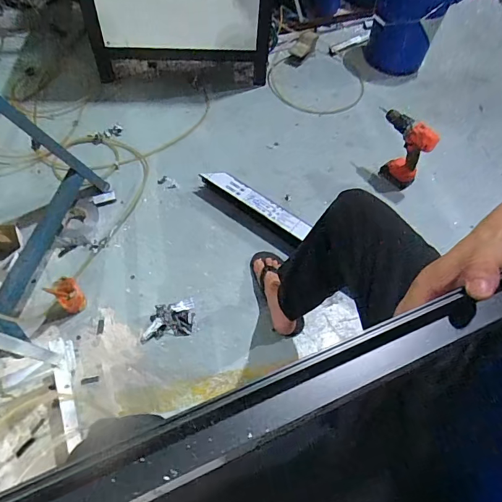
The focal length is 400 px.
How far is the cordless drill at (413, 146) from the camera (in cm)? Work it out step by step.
Endpoints: (423, 121), (385, 179)
Physical size: about 23.4 cm
Size in the image = sqrt((423 - 385)^2 + (179 - 121)^2) = 69 px
Distance = focal length * physical size / size in the image = 400 * 23.4 / 69 = 135.7 cm
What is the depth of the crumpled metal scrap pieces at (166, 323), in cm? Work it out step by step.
Endpoints: (142, 334), (193, 325)
Physical size: about 14.2 cm
Size in the image = sqrt((193 - 142)^2 + (334 - 325)^2) = 52 px
Distance = focal length * physical size / size in the image = 400 * 14.2 / 52 = 109.2 cm
